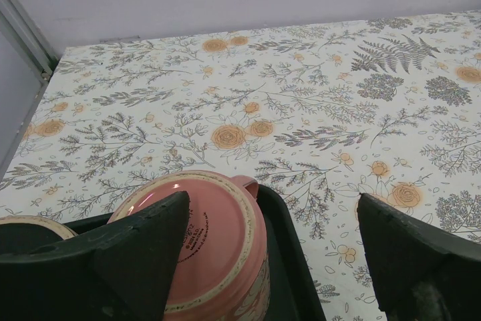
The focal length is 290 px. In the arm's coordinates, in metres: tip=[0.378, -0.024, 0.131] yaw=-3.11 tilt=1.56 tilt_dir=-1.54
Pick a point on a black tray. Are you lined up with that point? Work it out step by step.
Black tray: at (294, 300)
Where the gripper would land, going straight down: (273, 275)
Error right in the picture ≈ 0.016 m
Error up in the picture ≈ -0.020 m
Picture right, in the arm's axes = (cos(yaw), sin(yaw)) = (cos(-3.11), sin(-3.11)) = (-1.000, -0.032)
Picture up, in the arm's axes = (-sin(yaw), cos(yaw)) = (0.032, -1.000)
Move = error right × picture right + error up × picture up = 0.016 × (-1.000, -0.032) + (-0.020) × (0.032, -1.000) = (-0.017, 0.019) m
Target = tip + move = (0.378, -0.024) + (-0.017, 0.019) = (0.361, -0.005) m
Length of the move = √((-0.017)² + 0.019²) = 0.025 m
Lined up (within 0.02 m)? 0.025 ≥ 0.02, so no
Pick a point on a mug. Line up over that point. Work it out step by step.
Mug: at (220, 289)
Where the gripper would land, going straight down: (273, 275)
Error right in the picture ≈ -0.023 m
Error up in the picture ≈ -0.042 m
Picture right, in the arm's axes = (cos(yaw), sin(yaw)) = (cos(-3.11), sin(-3.11)) = (-1.000, -0.032)
Picture up, in the arm's axes = (-sin(yaw), cos(yaw)) = (0.032, -1.000)
Move = error right × picture right + error up × picture up = -0.023 × (-1.000, -0.032) + (-0.042) × (0.032, -1.000) = (0.022, 0.043) m
Target = tip + move = (0.378, -0.024) + (0.022, 0.043) = (0.400, 0.019) m
Length of the move = √(0.022² + 0.043²) = 0.048 m
Lined up before moving (within 0.02 m)? 0.048 ≥ 0.02, so no
